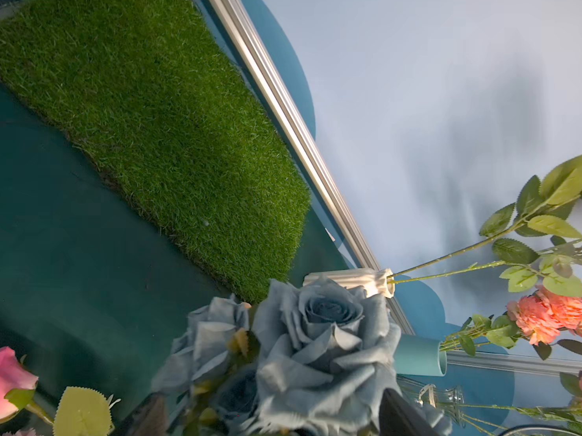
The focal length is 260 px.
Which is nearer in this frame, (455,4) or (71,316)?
(71,316)

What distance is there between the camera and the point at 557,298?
0.45 meters

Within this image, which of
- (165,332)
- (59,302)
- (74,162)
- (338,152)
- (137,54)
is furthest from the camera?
(338,152)

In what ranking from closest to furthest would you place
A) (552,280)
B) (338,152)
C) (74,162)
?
(74,162) < (552,280) < (338,152)

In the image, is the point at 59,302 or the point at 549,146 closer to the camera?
the point at 59,302

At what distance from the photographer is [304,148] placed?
0.53 meters

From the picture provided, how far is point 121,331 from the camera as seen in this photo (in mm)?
282

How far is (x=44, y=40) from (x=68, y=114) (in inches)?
2.75

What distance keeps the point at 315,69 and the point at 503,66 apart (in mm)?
263

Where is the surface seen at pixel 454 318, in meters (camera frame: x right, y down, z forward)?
(0.475, 0.277, 0.787)

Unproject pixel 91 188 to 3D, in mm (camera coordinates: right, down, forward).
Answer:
(-226, -30, 287)

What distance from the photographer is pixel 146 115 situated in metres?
0.34

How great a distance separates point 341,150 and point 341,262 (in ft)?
0.94

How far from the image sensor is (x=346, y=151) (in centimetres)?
55.4

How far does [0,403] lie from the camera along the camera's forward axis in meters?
0.17

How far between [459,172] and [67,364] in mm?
629

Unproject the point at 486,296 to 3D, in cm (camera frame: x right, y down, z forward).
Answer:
(49.1, 18.8, 69.1)

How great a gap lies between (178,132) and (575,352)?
72.2 cm

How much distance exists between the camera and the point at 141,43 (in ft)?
1.17

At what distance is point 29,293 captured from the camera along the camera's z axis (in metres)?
0.23

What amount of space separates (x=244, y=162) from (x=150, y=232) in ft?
0.66

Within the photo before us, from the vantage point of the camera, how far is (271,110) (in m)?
0.52
